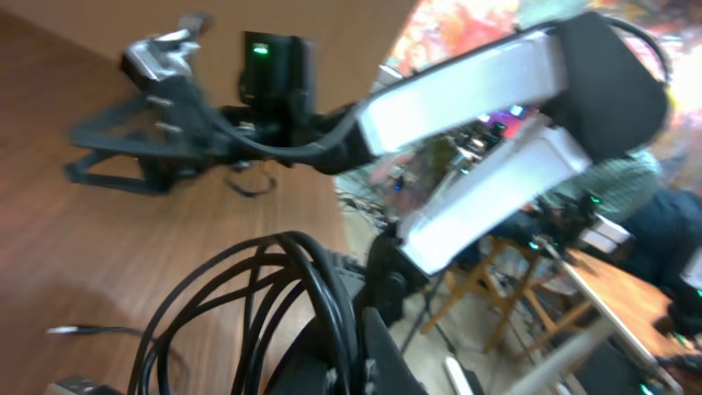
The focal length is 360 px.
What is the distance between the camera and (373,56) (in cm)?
80.4

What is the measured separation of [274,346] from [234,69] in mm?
606

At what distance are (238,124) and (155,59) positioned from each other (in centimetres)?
8.6

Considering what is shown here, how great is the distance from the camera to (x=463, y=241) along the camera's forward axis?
388mm

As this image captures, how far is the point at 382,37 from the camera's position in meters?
0.784

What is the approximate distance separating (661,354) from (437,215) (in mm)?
1211

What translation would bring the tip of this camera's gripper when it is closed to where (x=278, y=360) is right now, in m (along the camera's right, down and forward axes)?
(-0.081, 0.146, 0.299)

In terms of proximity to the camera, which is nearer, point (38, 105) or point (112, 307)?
point (112, 307)

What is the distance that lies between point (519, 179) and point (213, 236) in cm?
39.1

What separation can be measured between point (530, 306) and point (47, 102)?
2747 mm

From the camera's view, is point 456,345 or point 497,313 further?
point 497,313

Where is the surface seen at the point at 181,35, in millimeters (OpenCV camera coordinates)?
(-157, -150, 325)

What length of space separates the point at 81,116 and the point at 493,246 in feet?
6.270

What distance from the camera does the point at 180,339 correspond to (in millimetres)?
356

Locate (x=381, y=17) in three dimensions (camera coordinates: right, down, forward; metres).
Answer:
(0.063, -0.389, 0.759)

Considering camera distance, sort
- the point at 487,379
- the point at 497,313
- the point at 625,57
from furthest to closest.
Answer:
1. the point at 497,313
2. the point at 487,379
3. the point at 625,57

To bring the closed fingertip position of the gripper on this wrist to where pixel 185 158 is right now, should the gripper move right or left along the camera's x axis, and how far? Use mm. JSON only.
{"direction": "left", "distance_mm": 122}

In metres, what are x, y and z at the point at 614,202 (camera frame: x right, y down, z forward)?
(1.030, 0.016, 1.380)

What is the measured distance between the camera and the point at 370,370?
6.2 cm

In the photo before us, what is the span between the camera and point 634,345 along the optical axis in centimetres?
108.4

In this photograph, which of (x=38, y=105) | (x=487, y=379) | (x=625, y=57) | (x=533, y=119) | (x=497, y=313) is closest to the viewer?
(x=625, y=57)

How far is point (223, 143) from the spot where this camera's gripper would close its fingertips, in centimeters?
23.3

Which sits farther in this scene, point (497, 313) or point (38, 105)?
point (497, 313)

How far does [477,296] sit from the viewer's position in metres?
2.636

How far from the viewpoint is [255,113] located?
347mm

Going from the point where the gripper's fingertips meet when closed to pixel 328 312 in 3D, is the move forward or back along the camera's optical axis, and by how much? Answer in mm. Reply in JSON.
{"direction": "back", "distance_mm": 17}

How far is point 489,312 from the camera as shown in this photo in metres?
2.576
